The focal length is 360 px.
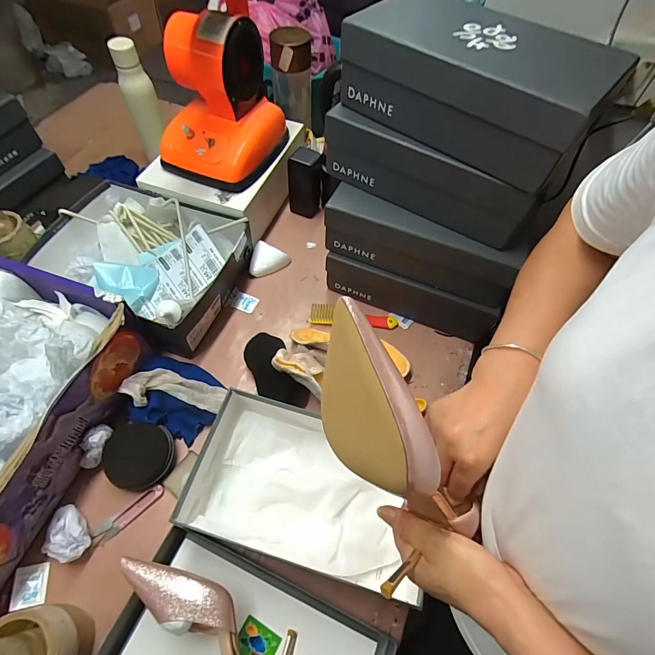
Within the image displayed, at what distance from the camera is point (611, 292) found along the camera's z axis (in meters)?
0.219

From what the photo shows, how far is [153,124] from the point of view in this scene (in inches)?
30.95

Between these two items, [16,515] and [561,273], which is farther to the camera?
[16,515]

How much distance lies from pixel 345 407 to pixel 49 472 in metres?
0.431

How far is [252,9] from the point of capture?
0.855 meters

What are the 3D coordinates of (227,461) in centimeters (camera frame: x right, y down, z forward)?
(-14.2, 19.1, 50.5)

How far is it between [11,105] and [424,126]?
730 mm

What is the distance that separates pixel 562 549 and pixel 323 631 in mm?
349

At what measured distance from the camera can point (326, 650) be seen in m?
0.420

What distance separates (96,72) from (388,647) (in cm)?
292.8

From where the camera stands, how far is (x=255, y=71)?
703 millimetres

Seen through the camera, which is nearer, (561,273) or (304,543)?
(561,273)

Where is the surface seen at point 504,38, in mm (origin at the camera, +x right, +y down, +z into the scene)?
(202, -329, 427)

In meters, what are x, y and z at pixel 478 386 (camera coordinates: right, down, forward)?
(0.140, 0.055, 0.335)

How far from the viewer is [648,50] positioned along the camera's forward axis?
1.949ft

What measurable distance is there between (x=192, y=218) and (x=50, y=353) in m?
0.365

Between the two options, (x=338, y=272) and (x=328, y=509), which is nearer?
(x=328, y=509)

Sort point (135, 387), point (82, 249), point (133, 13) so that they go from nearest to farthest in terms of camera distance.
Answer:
point (135, 387) → point (82, 249) → point (133, 13)

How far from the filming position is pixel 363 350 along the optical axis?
24.2 cm

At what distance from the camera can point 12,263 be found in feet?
1.684

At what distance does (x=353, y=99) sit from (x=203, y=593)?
0.639 m

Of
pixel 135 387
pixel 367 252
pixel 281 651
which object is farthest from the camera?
pixel 367 252

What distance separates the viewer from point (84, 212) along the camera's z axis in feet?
2.257
